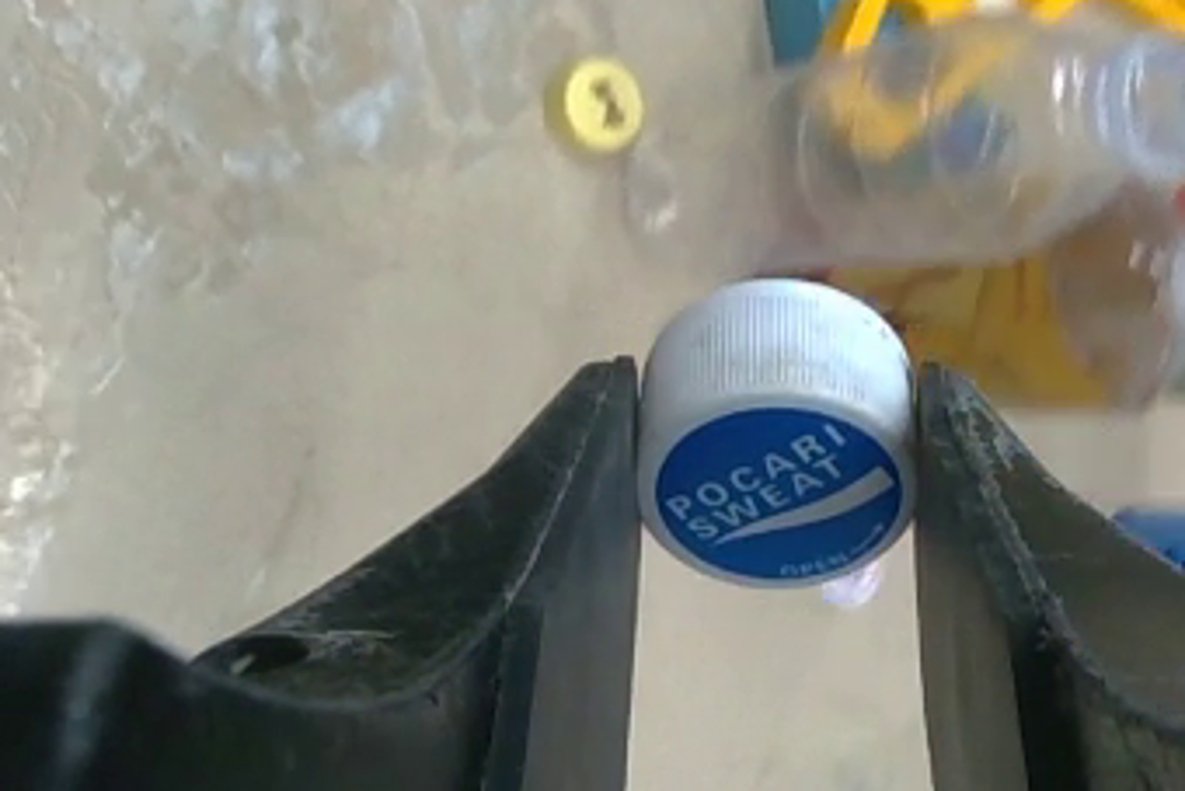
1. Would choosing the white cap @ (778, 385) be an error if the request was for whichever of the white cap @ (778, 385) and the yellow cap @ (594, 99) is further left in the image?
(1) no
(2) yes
2
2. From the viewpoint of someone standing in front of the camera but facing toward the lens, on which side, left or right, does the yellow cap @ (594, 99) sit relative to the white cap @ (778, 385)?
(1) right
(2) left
1
